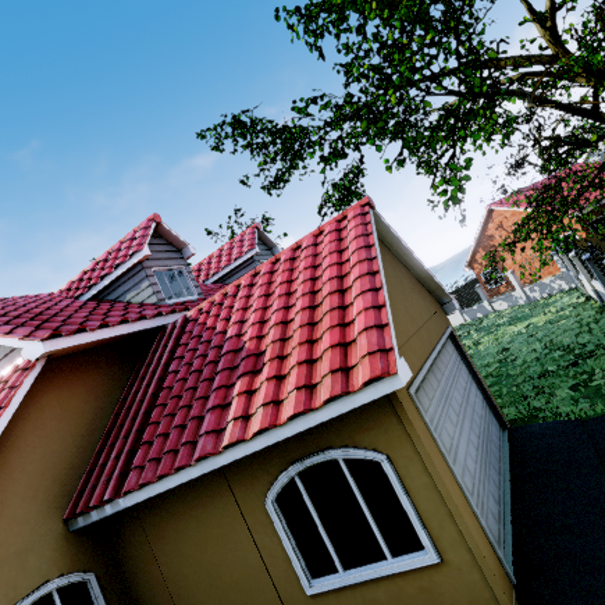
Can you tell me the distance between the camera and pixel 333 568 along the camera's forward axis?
20.7 ft

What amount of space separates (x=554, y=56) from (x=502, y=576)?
1295 cm

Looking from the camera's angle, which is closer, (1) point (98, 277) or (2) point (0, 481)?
(2) point (0, 481)

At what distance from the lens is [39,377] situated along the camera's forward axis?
8.30 metres

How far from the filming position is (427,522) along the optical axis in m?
5.67

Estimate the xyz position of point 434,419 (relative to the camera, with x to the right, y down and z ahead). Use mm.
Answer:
(1926, 1678, 6741)

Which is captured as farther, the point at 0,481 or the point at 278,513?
the point at 0,481

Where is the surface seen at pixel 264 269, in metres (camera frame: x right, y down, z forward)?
(-0.79, -0.72, 9.17)

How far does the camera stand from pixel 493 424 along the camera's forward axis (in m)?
9.84

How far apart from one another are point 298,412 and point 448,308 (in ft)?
22.0

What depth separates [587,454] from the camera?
332 inches

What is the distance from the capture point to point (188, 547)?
7.29m

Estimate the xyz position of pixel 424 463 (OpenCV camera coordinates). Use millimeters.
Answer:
(1469, 1917, 5598)

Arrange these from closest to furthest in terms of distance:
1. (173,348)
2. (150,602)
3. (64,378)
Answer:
(150,602) → (64,378) → (173,348)

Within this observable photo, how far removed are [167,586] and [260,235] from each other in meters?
13.3

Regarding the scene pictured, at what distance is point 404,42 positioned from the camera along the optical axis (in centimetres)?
734

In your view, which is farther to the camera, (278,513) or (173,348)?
(173,348)

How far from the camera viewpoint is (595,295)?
19.1m

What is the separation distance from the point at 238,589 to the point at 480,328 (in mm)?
25579

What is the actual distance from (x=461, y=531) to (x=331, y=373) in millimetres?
2348

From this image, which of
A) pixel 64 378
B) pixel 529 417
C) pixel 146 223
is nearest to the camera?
pixel 64 378

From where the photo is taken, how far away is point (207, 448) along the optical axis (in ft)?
20.6

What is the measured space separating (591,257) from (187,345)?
14.2 meters
